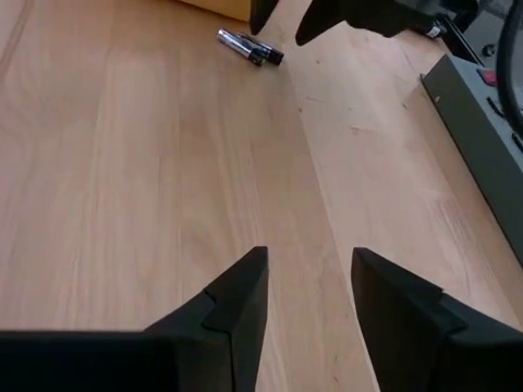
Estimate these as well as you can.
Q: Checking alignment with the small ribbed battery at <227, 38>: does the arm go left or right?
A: left
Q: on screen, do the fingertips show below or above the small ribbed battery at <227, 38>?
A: below
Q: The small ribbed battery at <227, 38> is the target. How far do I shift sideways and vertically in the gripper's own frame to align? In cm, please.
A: left by 5.4, then up by 7.7
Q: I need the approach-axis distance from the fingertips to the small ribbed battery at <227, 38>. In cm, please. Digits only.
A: 22.2
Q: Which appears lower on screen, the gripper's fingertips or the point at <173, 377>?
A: the point at <173, 377>
